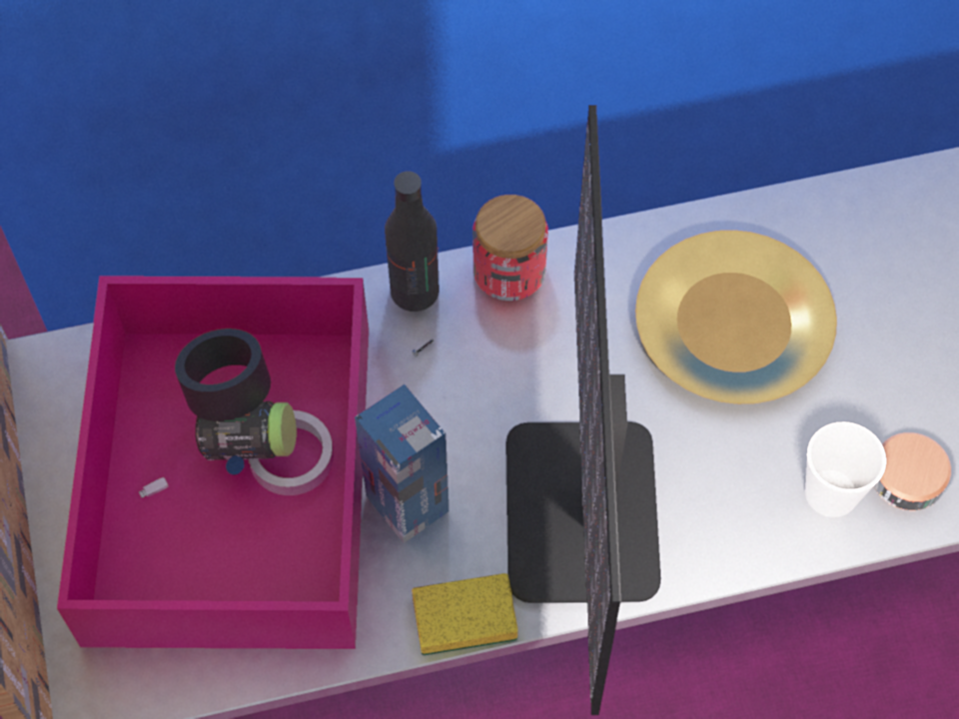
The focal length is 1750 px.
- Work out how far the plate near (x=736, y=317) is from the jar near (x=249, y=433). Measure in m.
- 0.60 m
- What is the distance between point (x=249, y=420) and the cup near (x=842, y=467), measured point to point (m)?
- 0.67 m
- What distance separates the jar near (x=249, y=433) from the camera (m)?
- 1.93 m
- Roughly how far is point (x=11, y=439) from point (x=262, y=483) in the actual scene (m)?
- 0.29 m
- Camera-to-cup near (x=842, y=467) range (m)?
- 1.99 m
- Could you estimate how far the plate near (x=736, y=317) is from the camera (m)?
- 2.10 m
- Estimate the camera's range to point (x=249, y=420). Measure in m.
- 1.94 m
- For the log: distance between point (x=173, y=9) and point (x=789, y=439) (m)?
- 0.89 m
